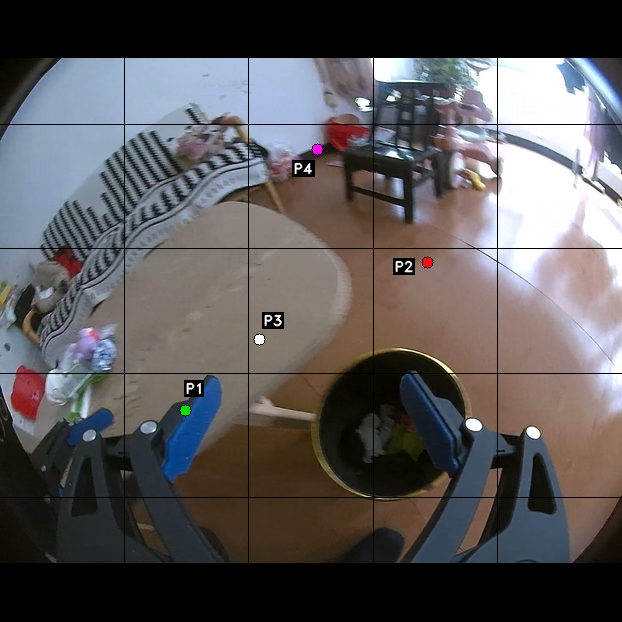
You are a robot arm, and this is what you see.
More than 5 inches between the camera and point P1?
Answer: No.
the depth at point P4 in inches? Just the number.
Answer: 70.8
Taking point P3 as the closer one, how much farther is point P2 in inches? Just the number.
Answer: 22.4
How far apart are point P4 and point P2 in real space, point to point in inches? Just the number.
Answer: 66.1
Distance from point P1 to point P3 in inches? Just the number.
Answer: 6.2
